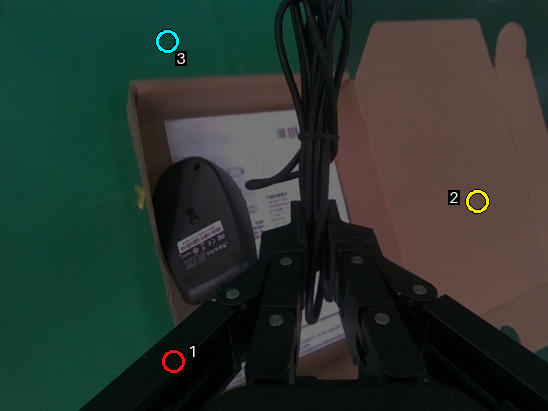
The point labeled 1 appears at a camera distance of 0.079 m.
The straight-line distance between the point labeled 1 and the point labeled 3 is 0.295 m.
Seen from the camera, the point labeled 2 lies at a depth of 0.339 m.
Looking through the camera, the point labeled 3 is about 0.312 m away.
